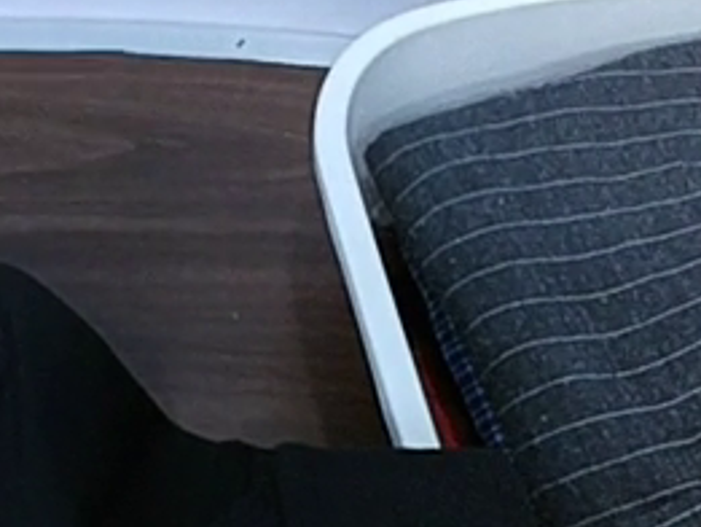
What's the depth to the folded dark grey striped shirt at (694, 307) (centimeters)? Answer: 24.3 centimeters
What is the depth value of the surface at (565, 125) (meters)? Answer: 0.272 meters
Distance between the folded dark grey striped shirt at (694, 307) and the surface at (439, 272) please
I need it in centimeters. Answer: 7.3 centimeters
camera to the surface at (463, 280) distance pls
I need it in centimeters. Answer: 24.1 centimeters
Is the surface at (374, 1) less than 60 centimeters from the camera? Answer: Yes
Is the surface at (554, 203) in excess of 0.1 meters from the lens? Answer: Yes
